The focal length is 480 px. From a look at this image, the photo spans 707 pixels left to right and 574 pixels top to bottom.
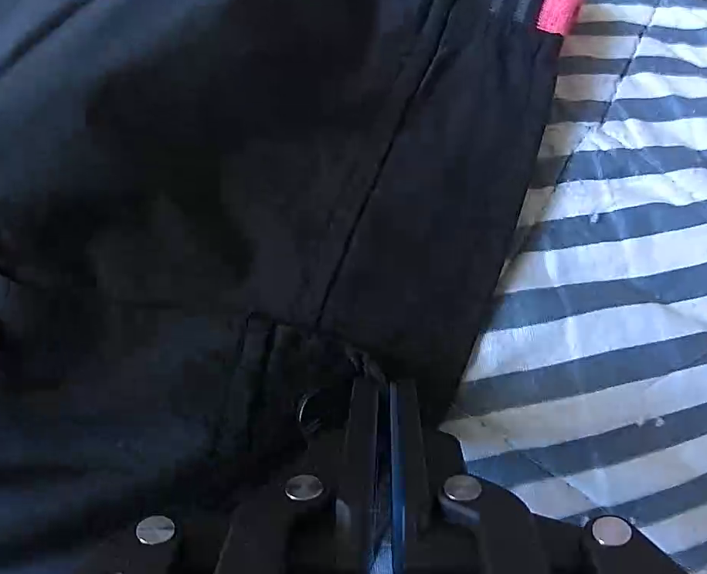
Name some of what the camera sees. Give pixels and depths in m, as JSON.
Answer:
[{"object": "blue-and-white striped quilt", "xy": [691, 215], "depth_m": 0.121}]

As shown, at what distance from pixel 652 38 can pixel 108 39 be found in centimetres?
20.5

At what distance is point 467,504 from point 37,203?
0.151m

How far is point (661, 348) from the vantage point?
4.46 inches

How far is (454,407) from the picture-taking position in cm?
11.9

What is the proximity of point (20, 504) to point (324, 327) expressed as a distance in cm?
12.6

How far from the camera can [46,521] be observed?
0.398ft

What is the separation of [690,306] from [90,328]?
18.5 cm

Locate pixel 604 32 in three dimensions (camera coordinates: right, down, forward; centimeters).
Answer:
(9.4, -9.6, 14.4)

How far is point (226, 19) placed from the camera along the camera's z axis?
0.136m

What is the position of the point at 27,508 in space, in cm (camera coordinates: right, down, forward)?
(-11.3, 7.6, 12.2)

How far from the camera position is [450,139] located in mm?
132

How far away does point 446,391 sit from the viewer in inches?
4.74

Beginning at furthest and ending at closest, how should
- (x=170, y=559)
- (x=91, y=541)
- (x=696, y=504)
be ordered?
(x=91, y=541), (x=696, y=504), (x=170, y=559)

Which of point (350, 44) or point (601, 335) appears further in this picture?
point (350, 44)

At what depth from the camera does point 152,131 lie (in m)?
0.133

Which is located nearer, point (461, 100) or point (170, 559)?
point (170, 559)

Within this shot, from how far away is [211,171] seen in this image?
0.443ft
